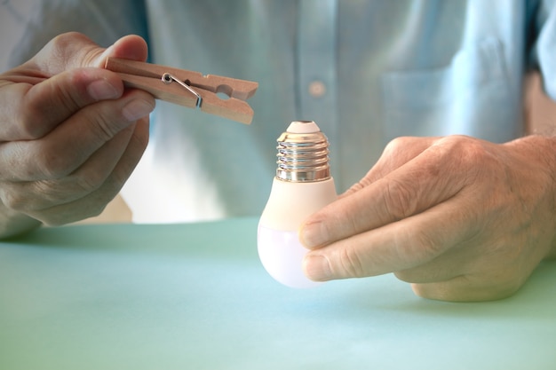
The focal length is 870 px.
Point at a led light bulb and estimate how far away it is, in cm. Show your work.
Position in the image: (294, 200)
Opposite edges: (278, 280), (310, 121)
Span in pixels = √((310 − 278)² + (280 − 121)²) = 162 px
True span ≈ 8.0 cm
Distance from the camera = focal length × true span / span in pixels = 870 × 8.0 / 162 = 43.0 cm
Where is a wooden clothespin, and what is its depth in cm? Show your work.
Position in the image: (188, 88)
Opposite edges: (105, 65), (252, 109)
Span in pixels = √((252 − 105)² + (109 − 65)²) = 153 px
True span ≈ 7.5 cm
Distance from the camera = focal length × true span / span in pixels = 870 × 7.5 / 153 = 42.6 cm
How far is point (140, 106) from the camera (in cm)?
43.4
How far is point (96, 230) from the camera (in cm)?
58.9
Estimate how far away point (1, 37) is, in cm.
58.2
